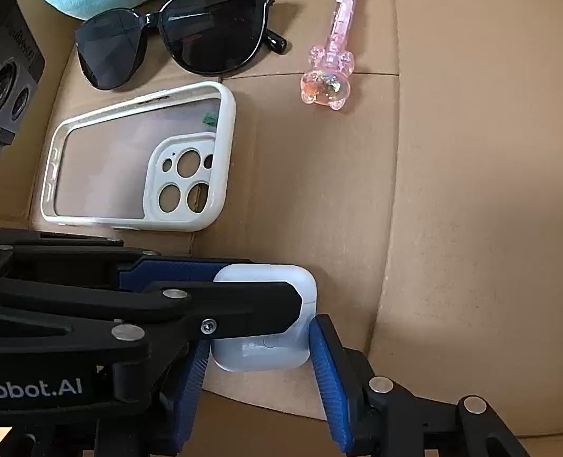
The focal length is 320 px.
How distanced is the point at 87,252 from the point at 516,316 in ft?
0.58

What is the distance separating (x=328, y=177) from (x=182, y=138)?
0.248 ft

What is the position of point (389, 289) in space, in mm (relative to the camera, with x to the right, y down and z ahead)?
(44, 24, 126)

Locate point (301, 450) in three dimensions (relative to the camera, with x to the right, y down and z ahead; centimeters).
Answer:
(1.0, 8.9, 10.8)

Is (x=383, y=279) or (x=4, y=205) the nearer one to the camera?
(x=383, y=279)

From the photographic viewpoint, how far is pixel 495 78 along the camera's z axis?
11.7 cm

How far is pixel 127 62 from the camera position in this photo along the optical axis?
15.7cm

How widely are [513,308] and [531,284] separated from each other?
1.3 cm

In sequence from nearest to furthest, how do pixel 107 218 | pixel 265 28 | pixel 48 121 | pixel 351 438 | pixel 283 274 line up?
pixel 351 438, pixel 283 274, pixel 265 28, pixel 107 218, pixel 48 121

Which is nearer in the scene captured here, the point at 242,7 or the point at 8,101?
the point at 8,101

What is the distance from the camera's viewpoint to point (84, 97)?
19.0 cm

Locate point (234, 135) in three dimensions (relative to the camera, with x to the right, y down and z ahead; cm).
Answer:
(-2.2, -4.5, 15.2)

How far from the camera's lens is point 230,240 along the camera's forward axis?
14.8 centimetres

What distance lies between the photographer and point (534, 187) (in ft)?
0.36

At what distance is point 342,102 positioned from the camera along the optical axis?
0.443 ft

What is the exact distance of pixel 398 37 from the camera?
13.2cm

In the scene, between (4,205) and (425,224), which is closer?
(425,224)

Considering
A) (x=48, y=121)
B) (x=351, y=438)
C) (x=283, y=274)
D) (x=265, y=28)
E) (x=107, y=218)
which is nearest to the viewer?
(x=351, y=438)

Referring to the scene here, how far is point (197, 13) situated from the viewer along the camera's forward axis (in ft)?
0.45

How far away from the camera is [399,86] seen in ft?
0.43

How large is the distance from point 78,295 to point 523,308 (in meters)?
0.16

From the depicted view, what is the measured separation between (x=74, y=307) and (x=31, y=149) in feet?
0.69

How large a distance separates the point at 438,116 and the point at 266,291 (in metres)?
0.10
